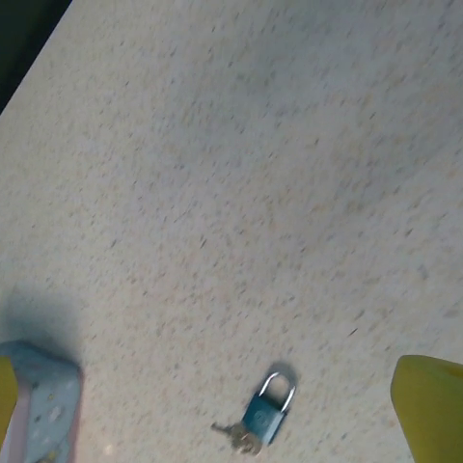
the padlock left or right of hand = right
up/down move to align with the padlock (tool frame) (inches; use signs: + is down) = 6.0
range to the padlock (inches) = 10.1
